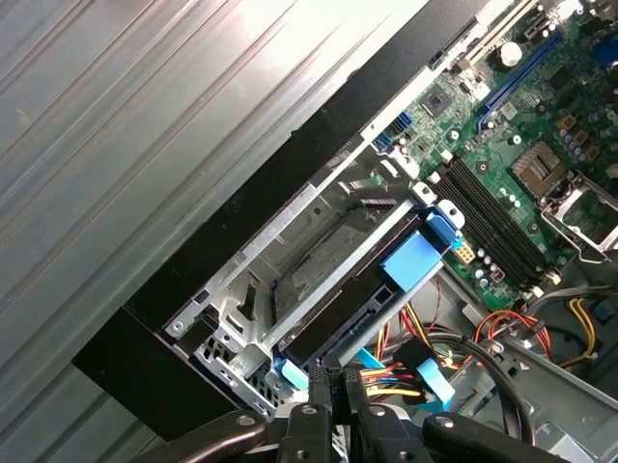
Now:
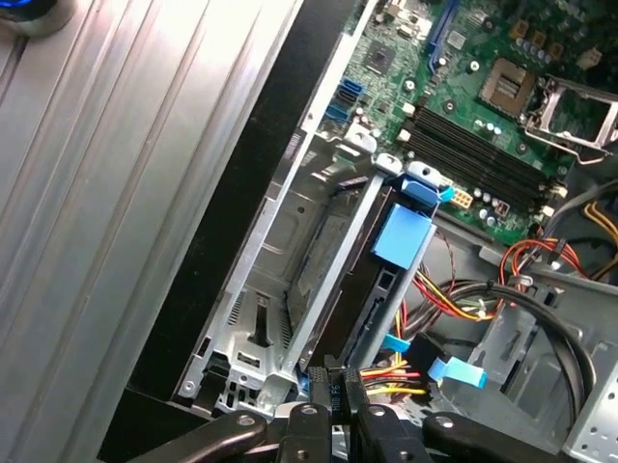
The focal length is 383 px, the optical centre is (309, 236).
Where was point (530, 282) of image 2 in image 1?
[501, 349]
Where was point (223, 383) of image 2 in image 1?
[207, 335]
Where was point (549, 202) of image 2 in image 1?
[541, 284]
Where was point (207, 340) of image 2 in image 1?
[204, 293]
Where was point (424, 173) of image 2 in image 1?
[450, 212]
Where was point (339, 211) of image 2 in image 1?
[354, 223]
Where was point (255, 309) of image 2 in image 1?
[246, 285]
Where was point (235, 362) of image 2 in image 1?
[223, 321]
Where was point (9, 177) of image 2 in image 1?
[61, 83]
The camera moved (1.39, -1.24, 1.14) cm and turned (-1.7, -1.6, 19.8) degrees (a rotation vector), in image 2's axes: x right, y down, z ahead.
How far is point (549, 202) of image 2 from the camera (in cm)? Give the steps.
Match in image 1: (541, 284)
Lens distortion: small
Corrected for the turn = (541, 284) rotated by (1.7, 1.6, -19.8) degrees = (556, 189)
Disparity in y = 189 − 202 = -13 px
Pixels from centre = 189 − 236 = -47 px
Depth = (focal length × move down − pixels from centre × move ahead) ÷ disparity = (383 × (-1.24) − (-47) × 1.14) ÷ (-13) = (-474.92 − (-53.58)) ÷ (-13) = -421.34 ÷ (-13) = 32.4 cm
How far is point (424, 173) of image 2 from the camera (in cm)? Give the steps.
Match in image 1: (450, 212)
Lens distortion: small
Corrected for the turn = (450, 212) rotated by (1.7, 1.6, -19.8) degrees = (444, 152)
Disparity in y = 152 − 173 = -21 px
Pixels from centre = 152 − 236 = -84 px
Depth = (focal length × move down − pixels from centre × move ahead) ÷ disparity = (383 × (-1.24) − (-84) × 1.14) ÷ (-21) = (-474.92 − (-95.76)) ÷ (-21) = -379.16 ÷ (-21) = 18.1 cm
